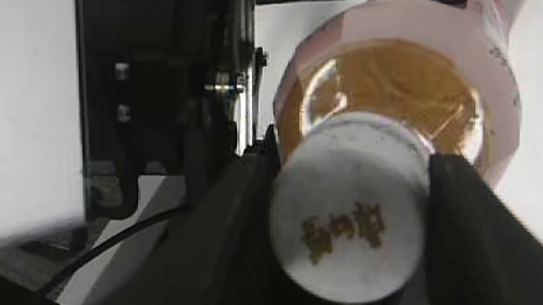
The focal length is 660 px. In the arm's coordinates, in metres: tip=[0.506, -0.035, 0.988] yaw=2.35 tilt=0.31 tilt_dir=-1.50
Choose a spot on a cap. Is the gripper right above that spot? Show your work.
Cap: at (347, 220)
Where the gripper would land: (351, 205)
Gap right in the picture ~ 0.001 m
Gap up in the picture ~ 0.001 m
Picture right, in the arm's axes = (cos(yaw), sin(yaw)) = (cos(2.35), sin(2.35)) = (-0.703, 0.711)
Picture up, in the arm's axes = (-sin(yaw), cos(yaw)) = (-0.711, -0.703)
Move = gap right * picture right + gap up * picture up = 0.001 * (-0.703, 0.711) + 0.001 * (-0.711, -0.703) = (-0.001, 0.000) m
Goal = tip + move = (0.506, -0.035) + (-0.001, 0.000) = (0.505, -0.035) m
Length of the move = sqrt((-0.001)**2 + 0.000**2) = 0.001 m
Lined up (within 0.02 m)? 0.001 < 0.02, so yes
